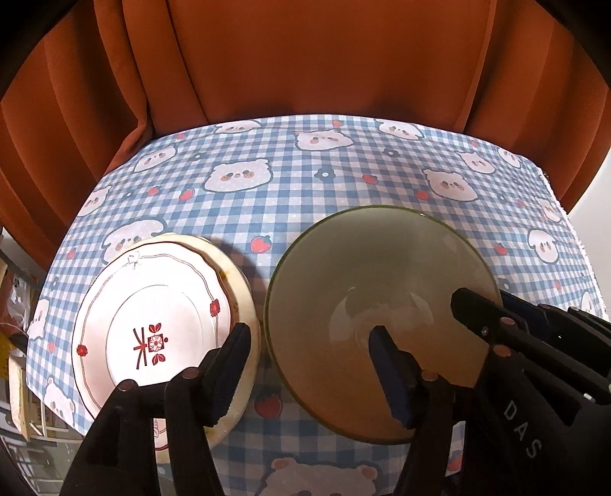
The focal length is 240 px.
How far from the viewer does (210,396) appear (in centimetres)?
6.6

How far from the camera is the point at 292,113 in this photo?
1.378 feet

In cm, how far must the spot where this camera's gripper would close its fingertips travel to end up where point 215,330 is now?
6.6

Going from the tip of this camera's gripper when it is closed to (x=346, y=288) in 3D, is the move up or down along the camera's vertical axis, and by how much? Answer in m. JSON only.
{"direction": "up", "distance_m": 0.021}

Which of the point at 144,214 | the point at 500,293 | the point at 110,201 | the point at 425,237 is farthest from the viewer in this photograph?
the point at 110,201

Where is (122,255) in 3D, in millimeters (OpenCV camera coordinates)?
(-181, -12, 178)

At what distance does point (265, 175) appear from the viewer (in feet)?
1.020

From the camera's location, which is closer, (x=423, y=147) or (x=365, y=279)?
(x=365, y=279)

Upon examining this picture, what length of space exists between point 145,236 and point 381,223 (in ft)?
0.936

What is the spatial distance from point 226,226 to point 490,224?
1.215ft

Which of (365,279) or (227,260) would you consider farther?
(227,260)

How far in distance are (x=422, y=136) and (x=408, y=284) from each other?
422 mm

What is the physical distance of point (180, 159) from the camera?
0.351 m

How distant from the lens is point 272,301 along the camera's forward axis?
0.111 m

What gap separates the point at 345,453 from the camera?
0.143 meters

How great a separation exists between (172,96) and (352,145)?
0.382m

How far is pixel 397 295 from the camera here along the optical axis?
0.151m

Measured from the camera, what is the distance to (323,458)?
141 millimetres

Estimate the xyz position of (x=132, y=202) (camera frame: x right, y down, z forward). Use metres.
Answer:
(-0.288, -0.106, 0.296)

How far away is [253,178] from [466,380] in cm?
32.6

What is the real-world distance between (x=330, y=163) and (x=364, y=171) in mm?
51

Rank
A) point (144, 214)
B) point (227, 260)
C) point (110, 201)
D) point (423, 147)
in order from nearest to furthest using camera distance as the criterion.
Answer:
point (227, 260)
point (144, 214)
point (110, 201)
point (423, 147)

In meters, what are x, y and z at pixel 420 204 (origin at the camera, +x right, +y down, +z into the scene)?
(0.151, -0.085, 0.285)

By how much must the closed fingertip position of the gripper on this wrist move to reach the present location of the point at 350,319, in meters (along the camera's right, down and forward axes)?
(0.028, -0.001, 0.018)

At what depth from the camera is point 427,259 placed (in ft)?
0.450

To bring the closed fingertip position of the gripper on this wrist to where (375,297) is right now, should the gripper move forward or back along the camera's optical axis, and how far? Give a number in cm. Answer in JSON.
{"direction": "forward", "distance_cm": 2.2}
